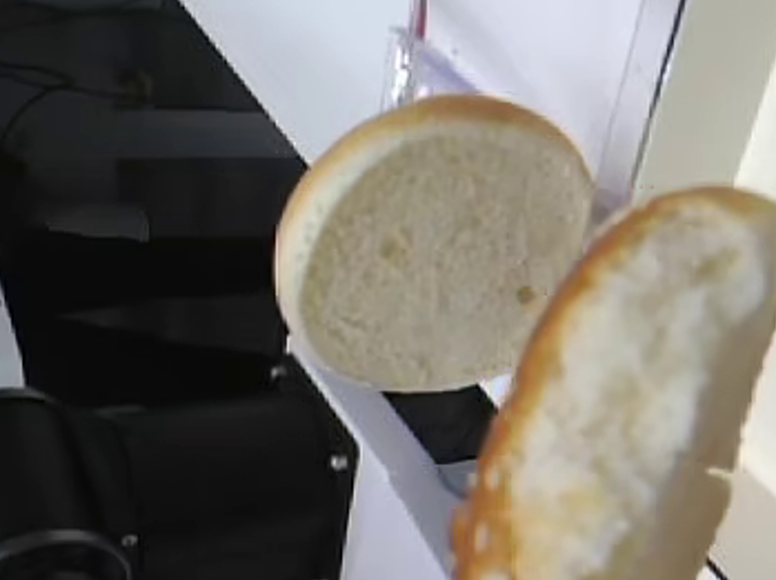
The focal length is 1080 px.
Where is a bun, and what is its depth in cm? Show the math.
Location: (430, 238)
Edge pixels: (346, 374), (509, 104)
Span in the image = √((509 − 346)² + (374 − 104)²) = 315 px
Actual span ≈ 8.9 cm
Distance from the camera = focal length × actual span / span in the image = 1080 × 8.9 / 315 = 30.5 cm
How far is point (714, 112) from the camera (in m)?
0.260
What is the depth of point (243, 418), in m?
0.458
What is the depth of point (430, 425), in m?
0.461
